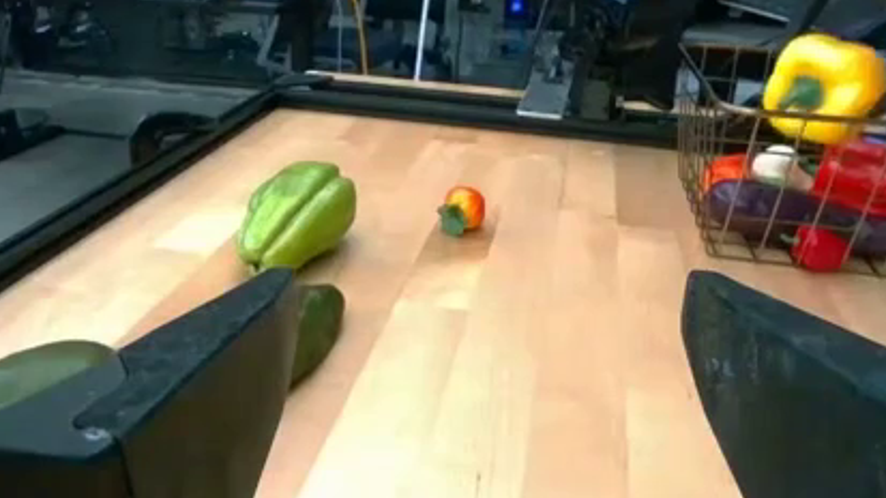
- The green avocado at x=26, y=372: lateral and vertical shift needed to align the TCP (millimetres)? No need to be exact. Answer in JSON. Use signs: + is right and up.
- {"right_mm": -190, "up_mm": -129}
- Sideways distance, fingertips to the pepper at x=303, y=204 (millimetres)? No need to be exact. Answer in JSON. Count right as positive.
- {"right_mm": -100}
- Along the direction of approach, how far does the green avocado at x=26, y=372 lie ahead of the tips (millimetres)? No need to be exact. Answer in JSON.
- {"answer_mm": 158}
